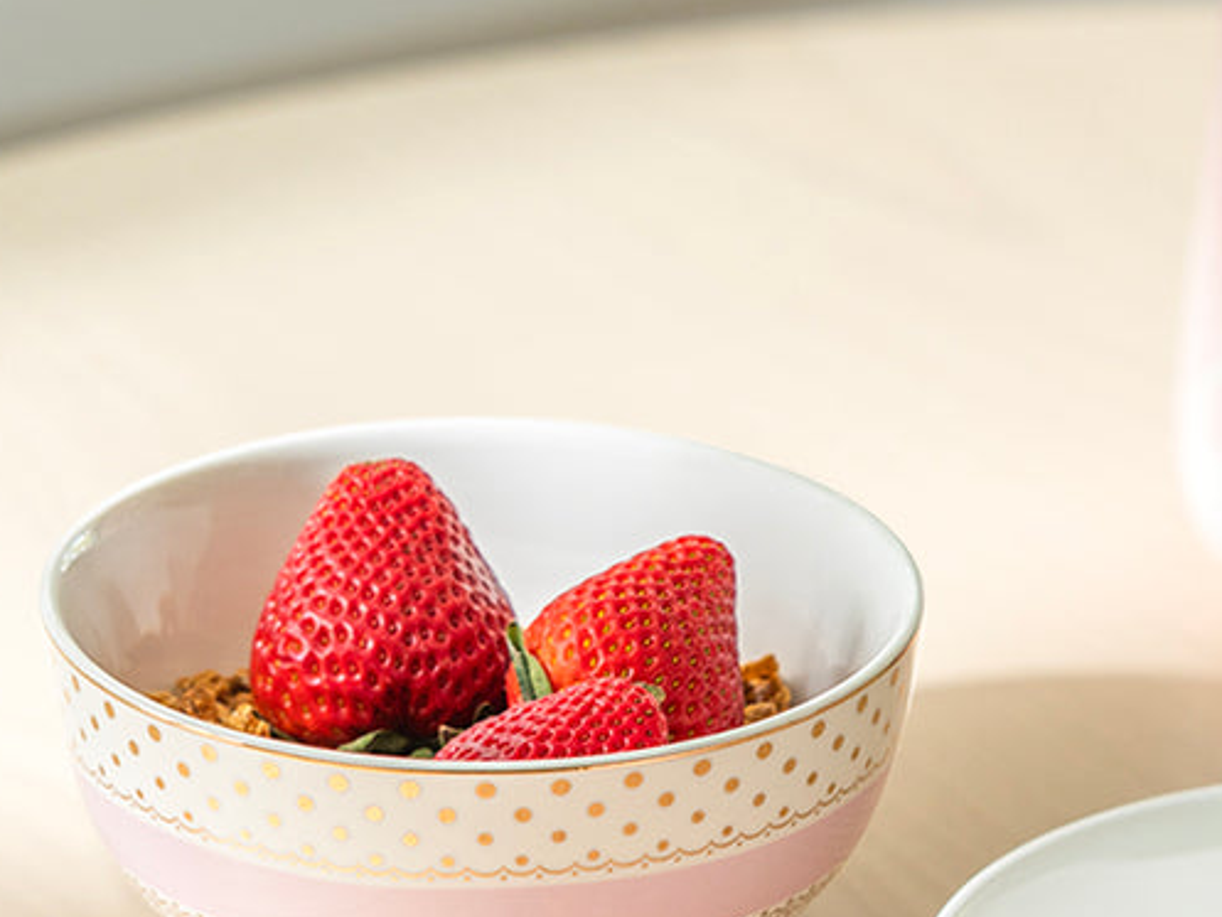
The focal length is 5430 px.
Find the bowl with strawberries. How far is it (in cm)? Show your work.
Location: (483, 719)
Edges: (65, 719), (903, 711)
Span in the image = √((903 - 65)² + (719 - 711)²) = 838 px
Physical span ≈ 12.0 cm
Distance from the camera = focal length × physical span / span in the image = 5430 × 12.0 / 838 = 77.8 cm
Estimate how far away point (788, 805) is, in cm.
77.3
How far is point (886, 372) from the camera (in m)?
1.05
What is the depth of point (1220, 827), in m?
0.77
